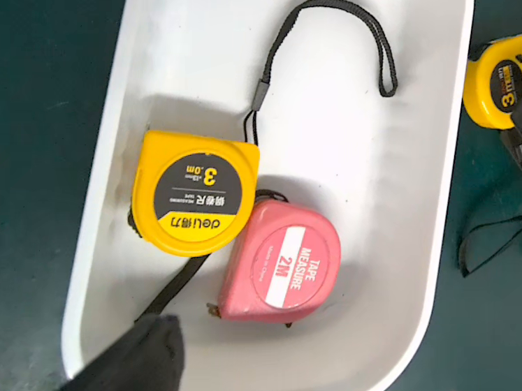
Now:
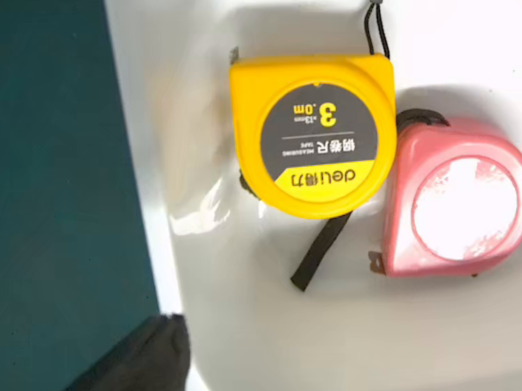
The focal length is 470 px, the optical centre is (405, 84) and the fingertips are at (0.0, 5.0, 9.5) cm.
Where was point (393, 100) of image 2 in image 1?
[256, 176]
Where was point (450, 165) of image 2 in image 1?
[286, 229]
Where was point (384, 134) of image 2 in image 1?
[246, 198]
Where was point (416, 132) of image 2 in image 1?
[266, 203]
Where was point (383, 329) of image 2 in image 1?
[210, 366]
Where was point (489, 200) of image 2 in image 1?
[309, 261]
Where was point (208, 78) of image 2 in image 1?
[123, 137]
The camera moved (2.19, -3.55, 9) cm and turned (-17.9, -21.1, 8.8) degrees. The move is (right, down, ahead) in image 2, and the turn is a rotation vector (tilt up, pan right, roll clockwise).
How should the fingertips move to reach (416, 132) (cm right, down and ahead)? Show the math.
In image 1: (266, 203)
Lens distortion: small, but non-square pixels can throw off triangulation
Estimated depth ≈ 17.3 cm
Right of the camera = (x - centre x) * depth / focal length = (416 - 405) * 17.3 / 470 = 0.4 cm
Down from the camera = (y - centre y) * depth / focal length = (132 - 84) * 17.3 / 470 = 1.8 cm
From the fingertips = (right, down, depth) - fingertips = (0.4, 1.8, 17.3) - (0.0, 5.0, 9.5) = (0.4, -3.2, 7.8) cm
Between the fingers? no
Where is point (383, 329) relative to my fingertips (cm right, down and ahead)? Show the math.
In image 1: (210, 366)
Lens distortion: small
Corrected for the turn = (210, 366) rotated by (17.9, 21.1, -8.8) degrees = (432, 191)
Parallax in y = 191 - 329 = -138 px
Pixels from centre = 191 - 84 = 107 px
Depth = (focal length * move down - pixels from centre * move ahead) / parallax = (470 * (-3.55) - 107 * 9) / (-138) = (-1668.5 - 963) / (-138) = -2631.5 / (-138) = 19.1 cm
Right of the camera ≈ -0.9 cm
Down from the camera ≈ 9.4 cm
From the fingertips = (right, down, depth) - fingertips = (-0.9, 9.4, 19.1) - (0.0, 5.0, 9.5) = (-0.9, 4.4, 9.6) cm
Between the fingers? no
